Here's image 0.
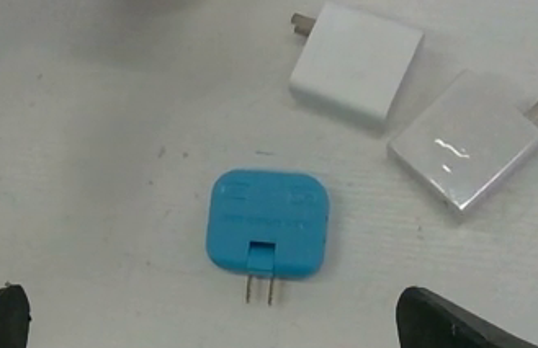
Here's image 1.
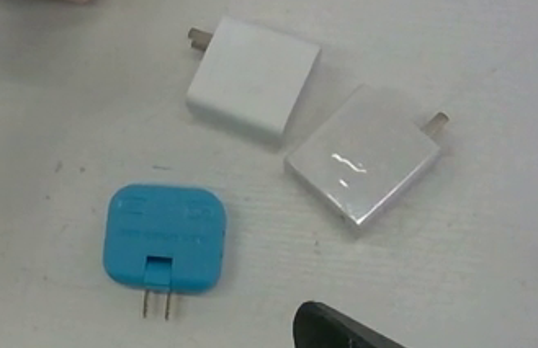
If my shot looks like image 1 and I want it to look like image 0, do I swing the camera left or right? left
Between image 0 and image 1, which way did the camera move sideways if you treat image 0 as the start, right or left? right
